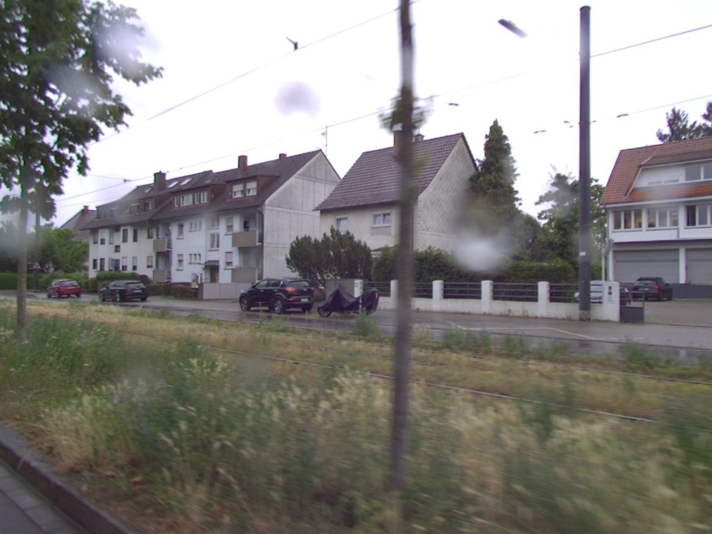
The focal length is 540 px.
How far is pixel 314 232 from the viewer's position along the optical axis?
4469 centimetres

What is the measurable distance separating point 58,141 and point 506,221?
2892 centimetres

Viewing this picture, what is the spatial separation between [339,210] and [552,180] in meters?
17.1

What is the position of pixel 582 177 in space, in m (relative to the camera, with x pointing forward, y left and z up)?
(18.70, -8.12, 3.14)

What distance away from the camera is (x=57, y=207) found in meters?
7.96

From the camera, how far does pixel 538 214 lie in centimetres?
6863

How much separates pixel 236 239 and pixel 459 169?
1853 centimetres

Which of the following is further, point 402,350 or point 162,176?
point 162,176

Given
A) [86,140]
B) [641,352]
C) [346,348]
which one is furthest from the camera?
[346,348]

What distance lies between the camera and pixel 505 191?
107 feet

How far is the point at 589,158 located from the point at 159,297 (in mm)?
35469

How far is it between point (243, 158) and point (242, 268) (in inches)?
461

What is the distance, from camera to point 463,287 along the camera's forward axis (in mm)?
23736

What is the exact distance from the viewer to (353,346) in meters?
12.3

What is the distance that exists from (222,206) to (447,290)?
27.2 metres

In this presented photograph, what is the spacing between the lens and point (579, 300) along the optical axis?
19.4 m

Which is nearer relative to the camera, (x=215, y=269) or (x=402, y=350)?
(x=402, y=350)

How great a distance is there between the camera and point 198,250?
47547mm

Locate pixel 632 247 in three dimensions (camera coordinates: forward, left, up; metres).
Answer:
(41.39, -22.08, 1.52)

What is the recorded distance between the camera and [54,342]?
24.4 ft

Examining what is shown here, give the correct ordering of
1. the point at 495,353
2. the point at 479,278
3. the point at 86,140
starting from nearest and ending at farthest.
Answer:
the point at 86,140 < the point at 495,353 < the point at 479,278

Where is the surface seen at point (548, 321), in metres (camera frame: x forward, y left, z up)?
(19.90, -7.29, -2.03)

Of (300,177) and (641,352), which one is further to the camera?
(300,177)
